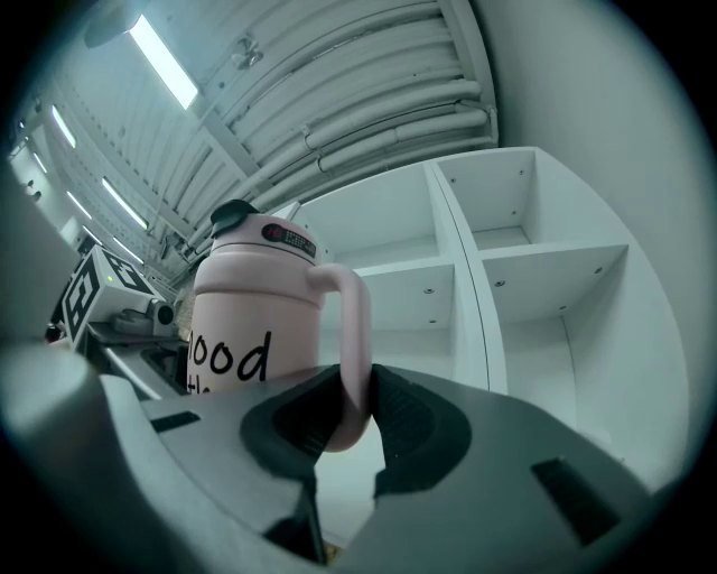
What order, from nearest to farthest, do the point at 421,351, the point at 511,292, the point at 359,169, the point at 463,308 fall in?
the point at 463,308, the point at 511,292, the point at 421,351, the point at 359,169

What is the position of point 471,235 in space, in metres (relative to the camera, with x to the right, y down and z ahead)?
(0.141, -0.060, 0.183)

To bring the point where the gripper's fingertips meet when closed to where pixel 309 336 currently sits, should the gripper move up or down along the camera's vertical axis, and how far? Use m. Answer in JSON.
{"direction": "up", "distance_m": 0.019}

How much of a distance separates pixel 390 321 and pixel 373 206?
12.62 inches

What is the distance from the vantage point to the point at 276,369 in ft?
0.288

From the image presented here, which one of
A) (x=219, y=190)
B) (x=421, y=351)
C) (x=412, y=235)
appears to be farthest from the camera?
(x=219, y=190)

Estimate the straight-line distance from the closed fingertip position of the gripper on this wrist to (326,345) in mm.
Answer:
384

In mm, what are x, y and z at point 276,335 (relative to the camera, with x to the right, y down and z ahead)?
(-48, 30, 92)

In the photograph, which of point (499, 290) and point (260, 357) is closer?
point (260, 357)

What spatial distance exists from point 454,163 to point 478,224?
0.208 m

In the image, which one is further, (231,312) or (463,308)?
(463,308)

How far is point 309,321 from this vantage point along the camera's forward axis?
0.349ft

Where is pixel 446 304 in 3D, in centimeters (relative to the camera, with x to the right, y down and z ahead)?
(14.3, 3.2, 25.2)

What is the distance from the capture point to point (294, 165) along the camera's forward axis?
1015 mm

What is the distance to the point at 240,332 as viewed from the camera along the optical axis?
0.268ft

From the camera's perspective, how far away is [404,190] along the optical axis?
1.311 feet

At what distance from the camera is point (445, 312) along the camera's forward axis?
27.7 centimetres

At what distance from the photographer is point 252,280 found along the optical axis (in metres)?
0.088

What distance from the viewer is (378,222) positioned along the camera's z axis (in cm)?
50.4

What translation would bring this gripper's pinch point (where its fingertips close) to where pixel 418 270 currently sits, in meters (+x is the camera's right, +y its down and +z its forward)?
(0.082, -0.070, 0.092)

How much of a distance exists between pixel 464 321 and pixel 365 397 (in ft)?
0.410

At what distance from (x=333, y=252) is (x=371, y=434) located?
0.577 meters

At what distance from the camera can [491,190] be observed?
12.93 inches

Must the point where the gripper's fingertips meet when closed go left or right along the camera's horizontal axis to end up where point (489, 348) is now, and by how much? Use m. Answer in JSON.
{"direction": "right", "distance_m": 0.121}

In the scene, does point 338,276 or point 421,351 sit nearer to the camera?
point 338,276

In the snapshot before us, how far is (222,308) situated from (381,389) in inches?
3.98

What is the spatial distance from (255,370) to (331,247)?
0.575 m
